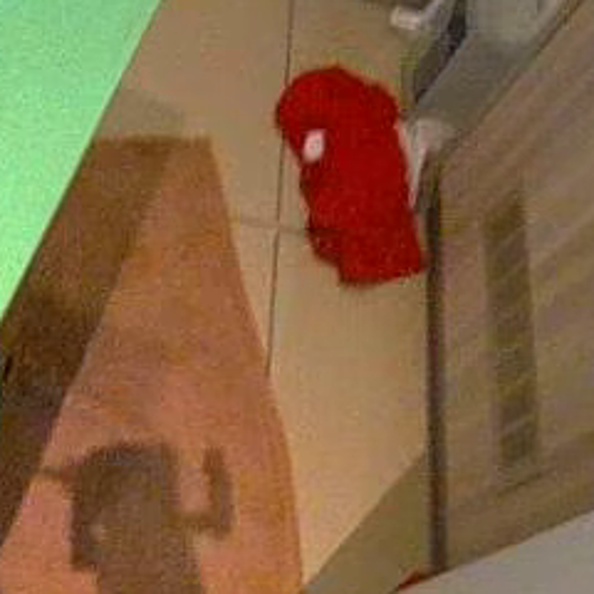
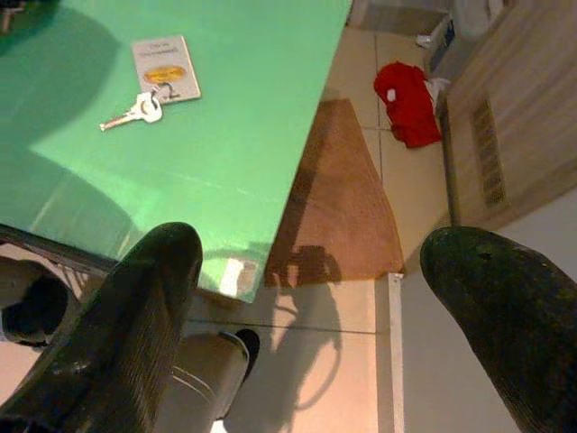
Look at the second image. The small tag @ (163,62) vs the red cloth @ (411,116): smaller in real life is the small tag.
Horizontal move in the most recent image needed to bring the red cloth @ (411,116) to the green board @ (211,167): left.
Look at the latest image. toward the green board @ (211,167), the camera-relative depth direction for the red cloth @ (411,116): closer
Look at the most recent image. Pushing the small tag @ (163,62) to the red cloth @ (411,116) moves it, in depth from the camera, farther
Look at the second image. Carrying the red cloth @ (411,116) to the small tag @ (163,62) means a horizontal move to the left in the frame.
